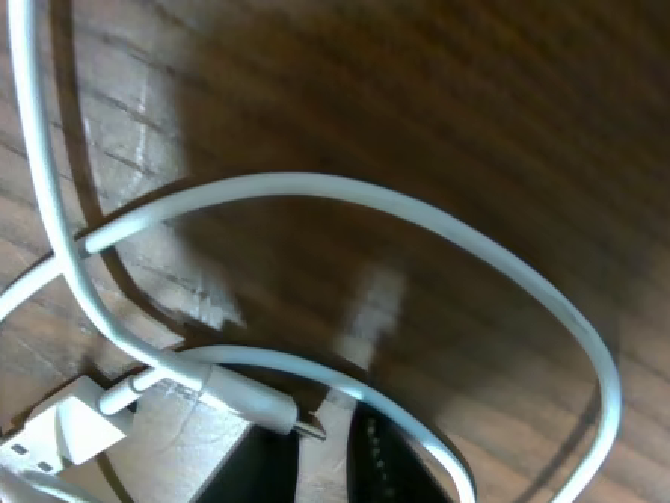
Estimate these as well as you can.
- Quick one: fingertip distance to the plug near (70,431)?
- 1.9 in
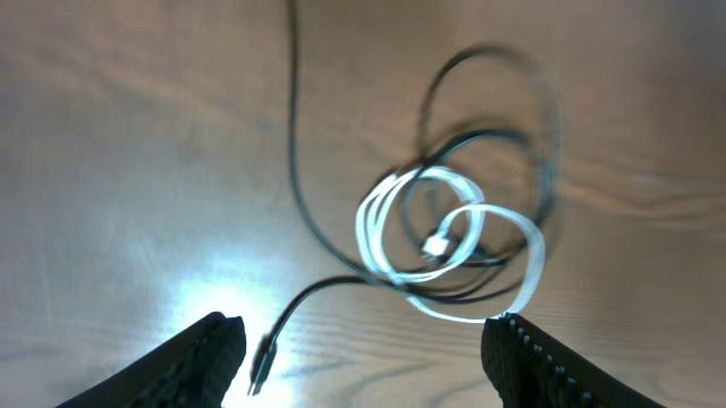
- Quick one: fingertip distance to the black plug near (266,353)?
- 9.4 in
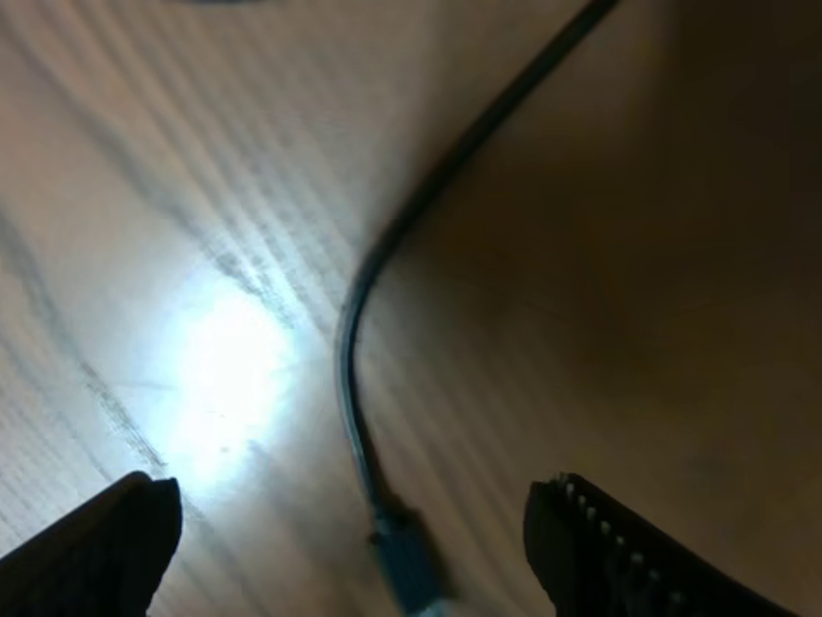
- Quick one: fingertip distance to the black plug near (403,545)?
- 3.5 in
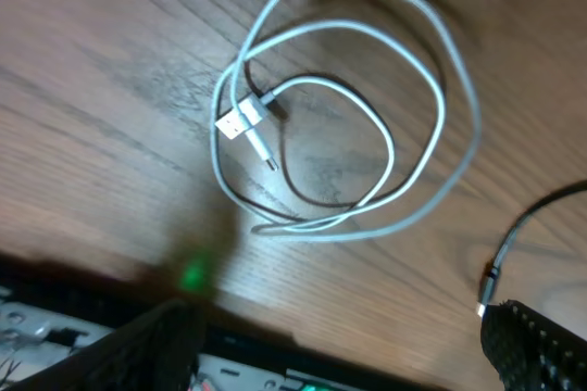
- Quick one: fingertip distance to the white connector near (235,124)?
- 5.0 in
